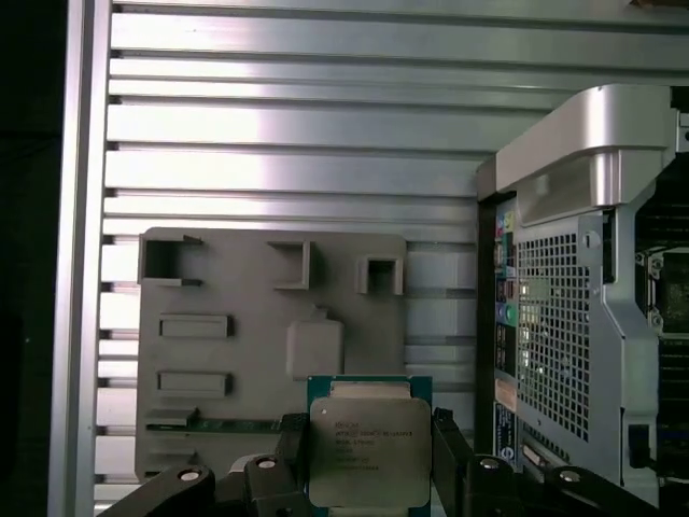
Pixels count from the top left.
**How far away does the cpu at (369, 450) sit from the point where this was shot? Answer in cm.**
14.9

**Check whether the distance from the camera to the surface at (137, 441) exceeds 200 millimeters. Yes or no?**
Yes

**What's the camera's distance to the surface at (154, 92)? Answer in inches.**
14.3

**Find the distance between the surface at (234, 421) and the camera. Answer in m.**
0.345

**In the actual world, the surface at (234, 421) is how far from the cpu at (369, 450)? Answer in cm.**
22.8

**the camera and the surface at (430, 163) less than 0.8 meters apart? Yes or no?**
Yes

